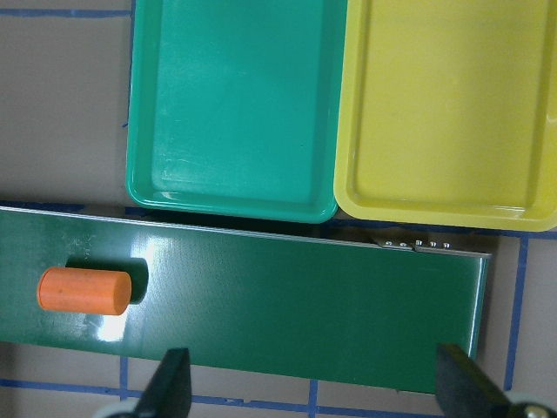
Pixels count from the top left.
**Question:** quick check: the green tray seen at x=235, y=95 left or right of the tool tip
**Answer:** Left.

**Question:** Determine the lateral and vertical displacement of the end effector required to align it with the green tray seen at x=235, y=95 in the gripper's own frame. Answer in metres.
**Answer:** Left 0.067 meters / up 0.157 meters.

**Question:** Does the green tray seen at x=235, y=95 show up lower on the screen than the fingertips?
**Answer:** No.

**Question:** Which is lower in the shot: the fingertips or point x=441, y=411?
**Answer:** Point x=441, y=411.

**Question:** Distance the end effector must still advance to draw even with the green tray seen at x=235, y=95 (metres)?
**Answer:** 0.343 meters.

